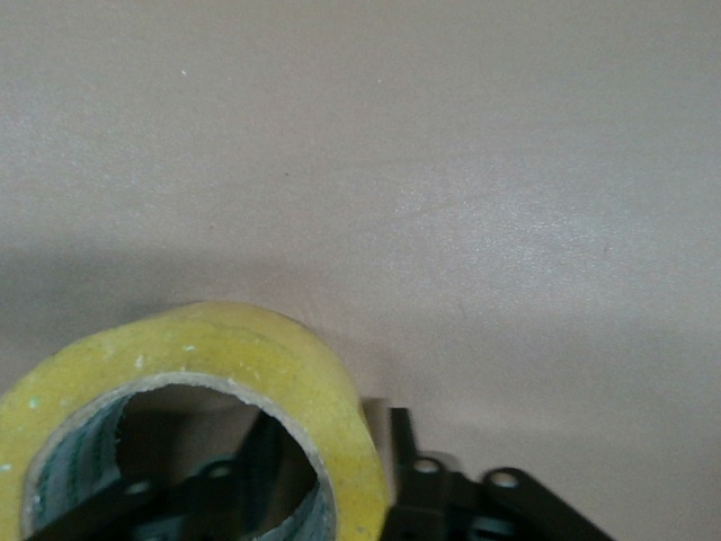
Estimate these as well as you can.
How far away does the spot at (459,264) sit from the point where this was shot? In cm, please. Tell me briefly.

The spot at (459,264) appears at a camera distance of 17 centimetres.

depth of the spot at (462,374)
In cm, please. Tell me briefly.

The distance from the camera to the spot at (462,374) is 17 centimetres.

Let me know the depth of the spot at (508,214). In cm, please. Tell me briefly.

Measured from the camera, the spot at (508,214) is 17 centimetres away.

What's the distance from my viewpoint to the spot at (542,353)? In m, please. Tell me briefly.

The spot at (542,353) appears at a camera distance of 0.17 metres.

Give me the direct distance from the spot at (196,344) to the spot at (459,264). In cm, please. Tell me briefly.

The Euclidean distance from the spot at (196,344) to the spot at (459,264) measures 10 centimetres.

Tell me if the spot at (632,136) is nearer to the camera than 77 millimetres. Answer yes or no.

no

